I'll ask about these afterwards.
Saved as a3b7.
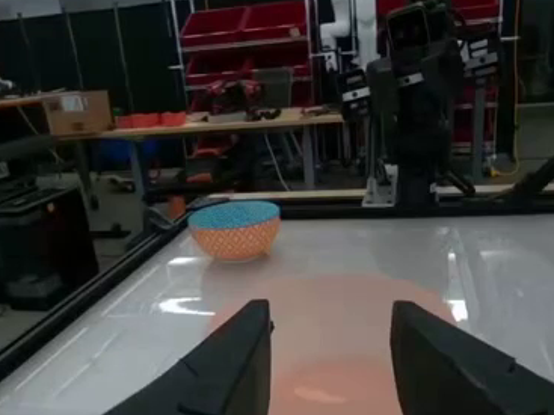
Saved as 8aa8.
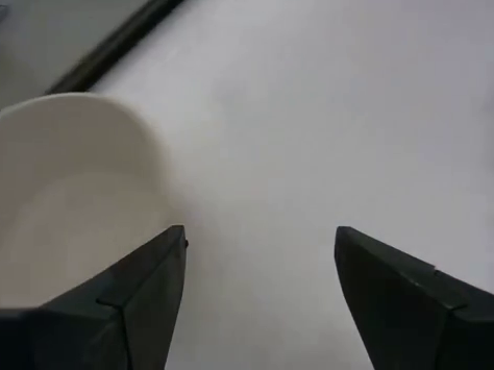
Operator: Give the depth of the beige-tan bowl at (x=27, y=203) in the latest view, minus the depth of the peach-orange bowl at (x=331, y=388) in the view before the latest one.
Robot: -12 centimetres
